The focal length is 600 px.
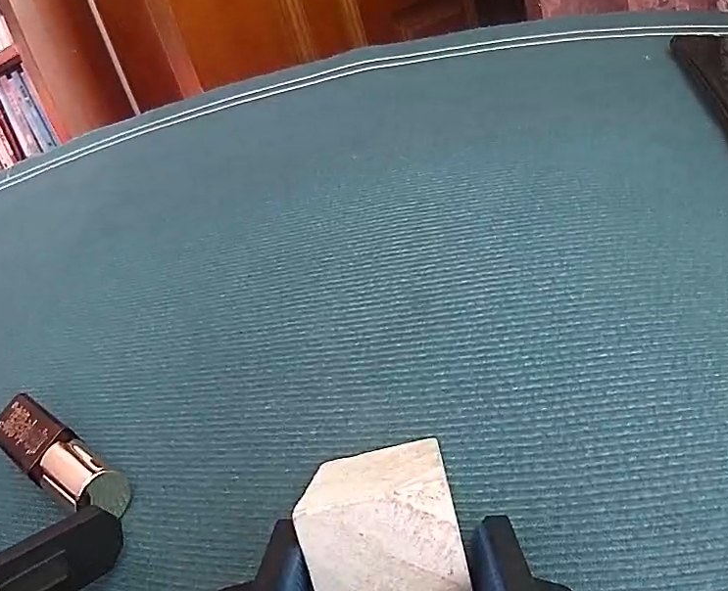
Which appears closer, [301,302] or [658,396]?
[658,396]

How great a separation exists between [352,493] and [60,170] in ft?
1.303

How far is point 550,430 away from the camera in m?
0.135

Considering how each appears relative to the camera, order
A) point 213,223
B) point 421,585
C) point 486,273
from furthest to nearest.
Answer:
point 213,223 > point 486,273 > point 421,585

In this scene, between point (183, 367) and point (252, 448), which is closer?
point (252, 448)

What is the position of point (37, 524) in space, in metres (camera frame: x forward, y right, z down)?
(0.153, -0.100, 0.066)

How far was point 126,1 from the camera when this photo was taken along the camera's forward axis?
1.058m

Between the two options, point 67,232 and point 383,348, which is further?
point 67,232

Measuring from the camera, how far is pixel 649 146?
0.222 meters

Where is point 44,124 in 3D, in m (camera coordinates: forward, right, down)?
(1.082, -0.652, -0.371)

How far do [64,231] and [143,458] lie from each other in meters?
0.203

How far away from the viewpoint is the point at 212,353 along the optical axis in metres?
0.191

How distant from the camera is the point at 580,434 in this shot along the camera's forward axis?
0.131 m

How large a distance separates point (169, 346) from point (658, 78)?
0.868ft

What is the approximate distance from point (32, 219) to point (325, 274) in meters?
0.251

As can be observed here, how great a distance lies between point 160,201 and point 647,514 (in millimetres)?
268

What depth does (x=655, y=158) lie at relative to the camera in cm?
21.4

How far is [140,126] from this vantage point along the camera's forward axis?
41.5cm

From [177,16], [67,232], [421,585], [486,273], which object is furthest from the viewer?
[177,16]

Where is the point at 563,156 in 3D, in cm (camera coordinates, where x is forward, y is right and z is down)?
(22.9, 7.9, -5.8)

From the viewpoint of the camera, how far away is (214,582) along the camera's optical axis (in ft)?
0.415

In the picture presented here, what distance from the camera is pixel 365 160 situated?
0.264 m

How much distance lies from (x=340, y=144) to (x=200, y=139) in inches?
4.40
